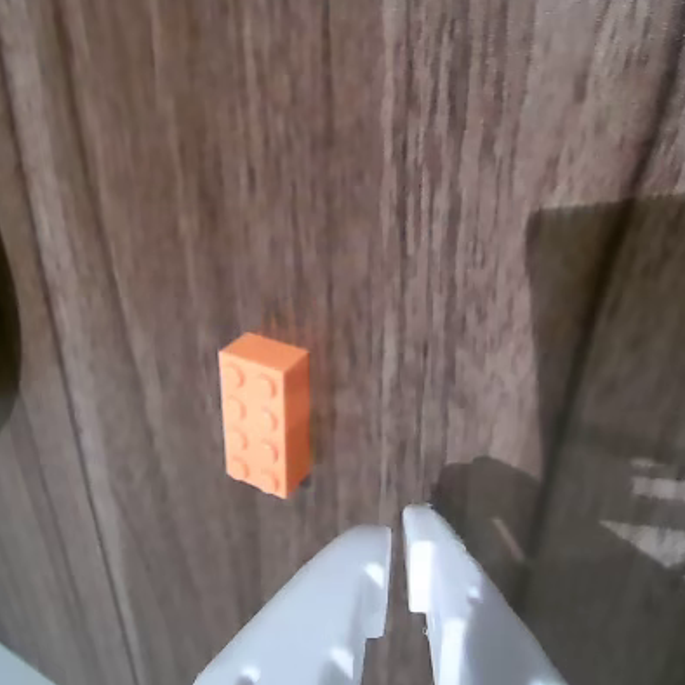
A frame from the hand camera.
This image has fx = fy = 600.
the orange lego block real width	1.9 centimeters
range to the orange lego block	12.4 centimeters
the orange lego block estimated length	3.4 centimeters
